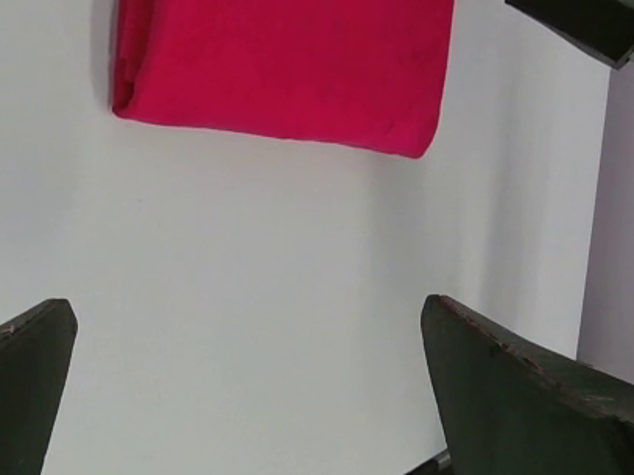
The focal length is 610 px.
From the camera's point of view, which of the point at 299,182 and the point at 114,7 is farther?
the point at 299,182

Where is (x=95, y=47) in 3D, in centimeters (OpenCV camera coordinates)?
(-9.8, -8.4, 26.0)

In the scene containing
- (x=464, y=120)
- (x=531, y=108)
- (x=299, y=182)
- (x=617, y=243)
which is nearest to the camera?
(x=299, y=182)

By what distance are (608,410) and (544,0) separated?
380 millimetres

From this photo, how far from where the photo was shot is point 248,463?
37.3 cm

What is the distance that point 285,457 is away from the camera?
1.307 ft

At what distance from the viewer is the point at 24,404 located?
0.112m

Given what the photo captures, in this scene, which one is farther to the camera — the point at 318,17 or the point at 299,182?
the point at 299,182

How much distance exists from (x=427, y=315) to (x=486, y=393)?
3.9 cm

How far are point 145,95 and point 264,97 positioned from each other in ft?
0.212

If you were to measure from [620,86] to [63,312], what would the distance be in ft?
2.613

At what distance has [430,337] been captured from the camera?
0.483 ft

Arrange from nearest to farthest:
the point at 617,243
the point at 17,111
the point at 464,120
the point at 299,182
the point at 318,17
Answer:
the point at 17,111 < the point at 318,17 < the point at 299,182 < the point at 464,120 < the point at 617,243

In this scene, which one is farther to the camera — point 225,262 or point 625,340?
point 625,340

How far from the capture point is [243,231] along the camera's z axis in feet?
1.123

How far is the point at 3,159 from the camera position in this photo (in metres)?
0.237

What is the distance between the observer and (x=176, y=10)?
255 mm

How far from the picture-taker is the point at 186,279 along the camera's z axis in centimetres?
31.7

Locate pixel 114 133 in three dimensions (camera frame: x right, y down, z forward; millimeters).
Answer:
(-94, -48, 273)

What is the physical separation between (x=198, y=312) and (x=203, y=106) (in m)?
0.111

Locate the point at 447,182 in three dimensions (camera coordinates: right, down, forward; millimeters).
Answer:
(104, -44, 504)

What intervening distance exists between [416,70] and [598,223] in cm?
52.3

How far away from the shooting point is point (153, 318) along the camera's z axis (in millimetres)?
304
